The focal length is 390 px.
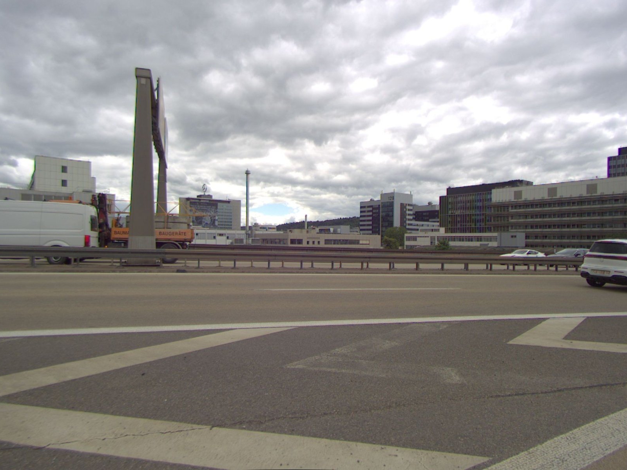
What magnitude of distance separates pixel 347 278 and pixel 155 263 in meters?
7.22

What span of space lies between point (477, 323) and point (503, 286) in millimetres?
6094

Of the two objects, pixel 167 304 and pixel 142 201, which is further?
pixel 142 201

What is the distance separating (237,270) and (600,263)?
11643 millimetres

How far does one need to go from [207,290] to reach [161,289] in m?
1.10

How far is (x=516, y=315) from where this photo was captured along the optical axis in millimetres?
7780

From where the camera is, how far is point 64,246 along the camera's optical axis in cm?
1392

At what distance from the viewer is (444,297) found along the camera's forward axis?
31.7 feet

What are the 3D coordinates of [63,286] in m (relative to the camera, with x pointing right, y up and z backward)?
(-5.95, -1.19, -8.88)

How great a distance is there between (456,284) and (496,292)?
1.31 meters

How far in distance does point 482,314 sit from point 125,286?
8004mm

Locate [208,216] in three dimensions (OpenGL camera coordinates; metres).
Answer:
(-6.22, 1.03, -22.50)

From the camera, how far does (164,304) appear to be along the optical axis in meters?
7.49

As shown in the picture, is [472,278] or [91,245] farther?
[91,245]

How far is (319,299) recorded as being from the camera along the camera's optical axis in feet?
27.9

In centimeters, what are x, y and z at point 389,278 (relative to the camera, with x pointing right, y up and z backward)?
(254, -140, -1313)

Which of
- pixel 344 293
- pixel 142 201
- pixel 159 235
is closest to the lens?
pixel 344 293

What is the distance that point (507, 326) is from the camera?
22.0 ft

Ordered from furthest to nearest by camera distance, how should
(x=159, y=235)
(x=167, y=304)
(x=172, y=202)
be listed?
(x=172, y=202) > (x=159, y=235) > (x=167, y=304)

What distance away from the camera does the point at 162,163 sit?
28.0 m

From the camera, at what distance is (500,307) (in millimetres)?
8499

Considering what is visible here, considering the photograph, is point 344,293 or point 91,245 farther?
point 91,245

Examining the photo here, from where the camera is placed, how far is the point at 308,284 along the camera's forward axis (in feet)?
35.3
